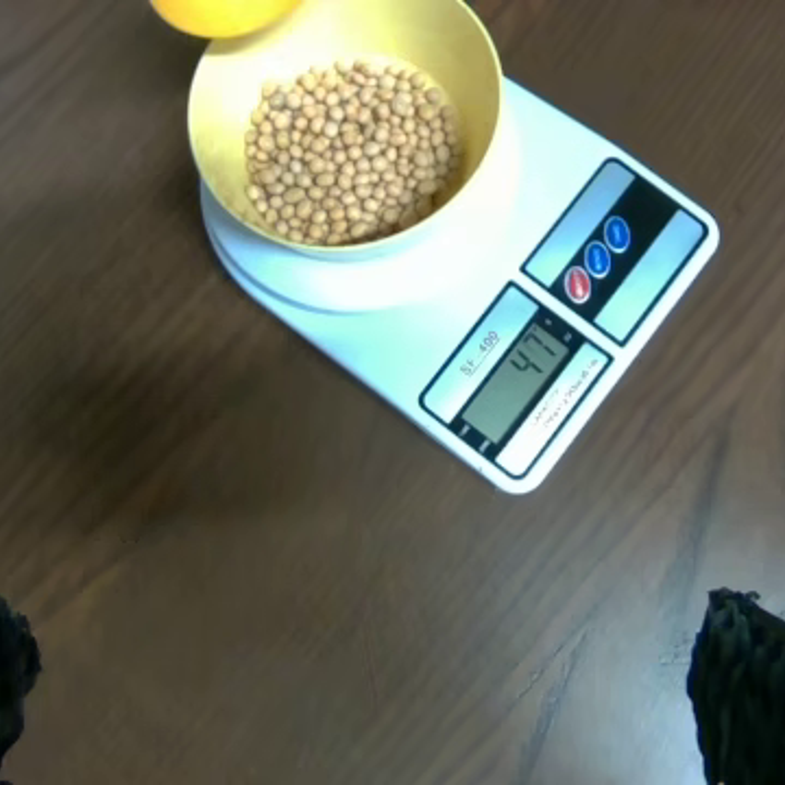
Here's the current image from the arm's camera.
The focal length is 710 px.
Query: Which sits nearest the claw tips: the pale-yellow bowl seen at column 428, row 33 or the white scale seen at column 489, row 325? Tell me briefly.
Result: Closest is the white scale.
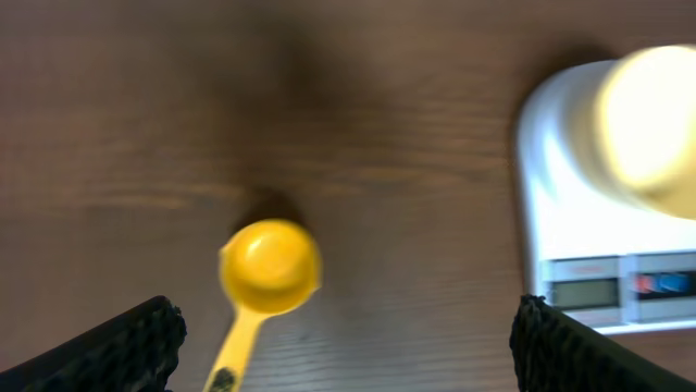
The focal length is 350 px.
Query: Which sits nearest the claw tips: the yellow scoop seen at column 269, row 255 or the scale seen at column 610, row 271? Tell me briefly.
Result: Closest is the yellow scoop.
